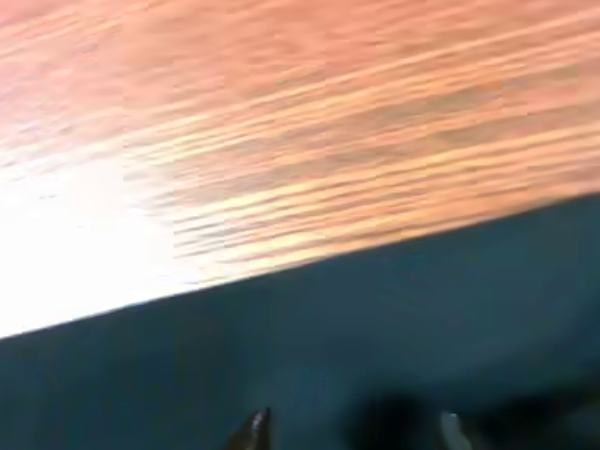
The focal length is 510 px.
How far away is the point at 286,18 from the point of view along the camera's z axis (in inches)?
5.42

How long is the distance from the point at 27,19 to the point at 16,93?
2.3 cm

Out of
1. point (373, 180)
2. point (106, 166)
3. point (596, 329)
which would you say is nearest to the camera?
point (596, 329)

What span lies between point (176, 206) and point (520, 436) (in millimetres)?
101

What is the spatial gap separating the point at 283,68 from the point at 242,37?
15 mm

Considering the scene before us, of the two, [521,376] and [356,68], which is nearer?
[521,376]

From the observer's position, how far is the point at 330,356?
120mm

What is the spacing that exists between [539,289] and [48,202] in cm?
13.1

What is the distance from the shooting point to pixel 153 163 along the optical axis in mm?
143

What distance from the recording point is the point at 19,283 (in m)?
0.151

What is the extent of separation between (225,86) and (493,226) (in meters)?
0.078

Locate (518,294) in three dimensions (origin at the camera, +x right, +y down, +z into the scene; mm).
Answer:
(49, 16, 109)

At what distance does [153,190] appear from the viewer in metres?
0.142

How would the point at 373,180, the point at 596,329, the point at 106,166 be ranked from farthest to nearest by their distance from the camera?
the point at 106,166, the point at 373,180, the point at 596,329

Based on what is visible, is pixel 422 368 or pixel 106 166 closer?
pixel 422 368

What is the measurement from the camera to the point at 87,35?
0.514ft

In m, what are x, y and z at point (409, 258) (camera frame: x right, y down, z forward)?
(0.026, 0.008, 0.118)

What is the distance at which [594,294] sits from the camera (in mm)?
104

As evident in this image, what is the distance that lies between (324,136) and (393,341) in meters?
0.053

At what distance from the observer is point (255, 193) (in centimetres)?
13.3

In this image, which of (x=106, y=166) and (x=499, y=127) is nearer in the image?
(x=499, y=127)

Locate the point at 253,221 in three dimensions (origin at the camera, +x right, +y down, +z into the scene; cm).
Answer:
(-1.1, -0.1, 13.2)

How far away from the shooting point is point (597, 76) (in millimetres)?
110
